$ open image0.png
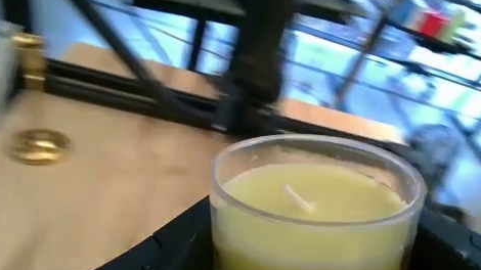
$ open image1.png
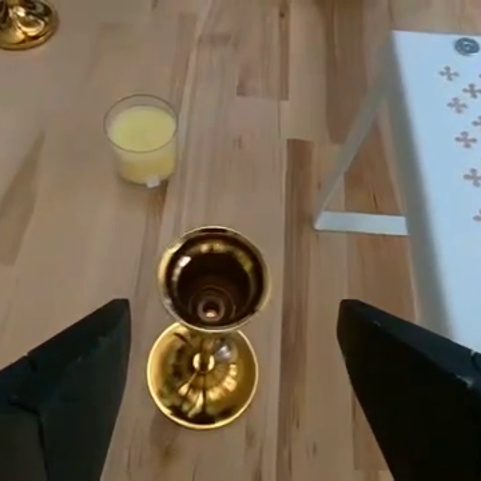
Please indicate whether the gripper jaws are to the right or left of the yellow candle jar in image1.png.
Right
